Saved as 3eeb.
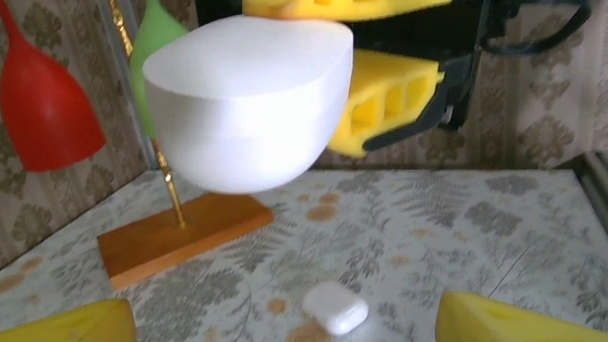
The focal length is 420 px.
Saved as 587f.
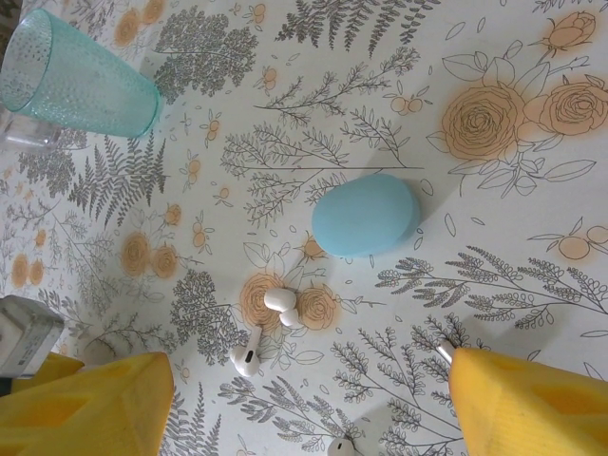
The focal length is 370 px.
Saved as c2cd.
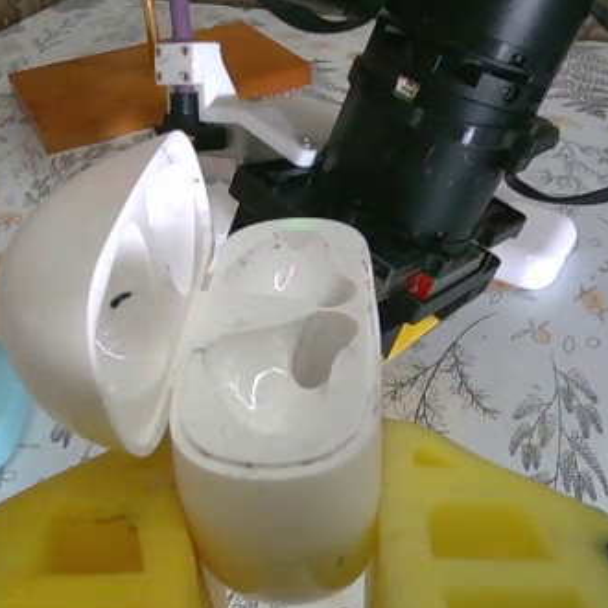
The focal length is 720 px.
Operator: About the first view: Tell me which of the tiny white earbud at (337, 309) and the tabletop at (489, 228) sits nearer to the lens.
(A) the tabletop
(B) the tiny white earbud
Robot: B
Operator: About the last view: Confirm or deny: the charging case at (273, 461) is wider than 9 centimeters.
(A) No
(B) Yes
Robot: A
